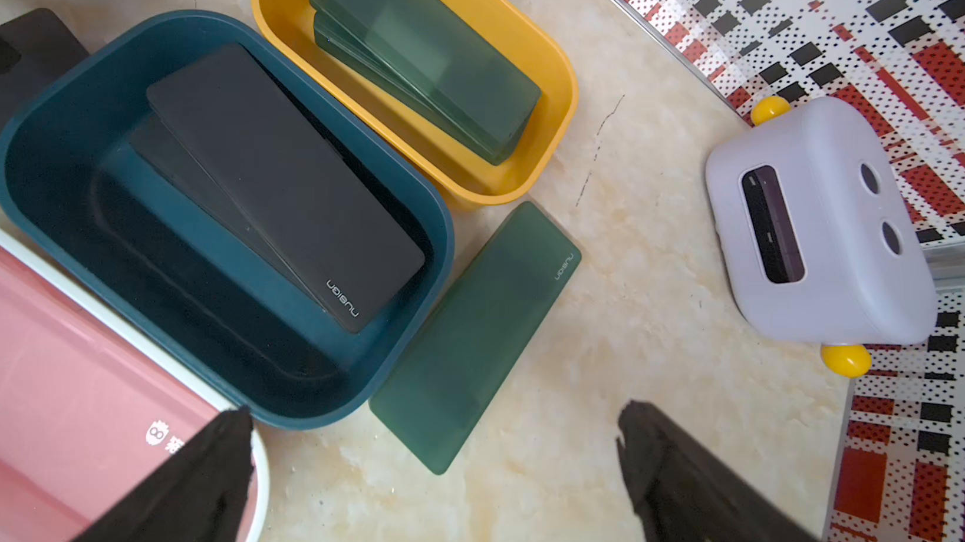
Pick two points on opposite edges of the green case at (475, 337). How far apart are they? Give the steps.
Real span ≈ 19.7 cm
Edges: (402, 442), (555, 226)
Apparent span = √((555 − 402)² + (442 − 226)²) = 265 px
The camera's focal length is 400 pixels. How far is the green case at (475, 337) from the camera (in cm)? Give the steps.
Depth = focal length × real span / apparent span = 400 × 19.7 / 265 = 29.7 cm
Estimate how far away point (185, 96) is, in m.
0.257
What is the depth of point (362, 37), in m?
0.317
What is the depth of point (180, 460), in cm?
7.4
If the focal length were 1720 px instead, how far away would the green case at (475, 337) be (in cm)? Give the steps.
Depth = focal length × real span / apparent span = 1720 × 19.7 / 265 = 127.9 cm
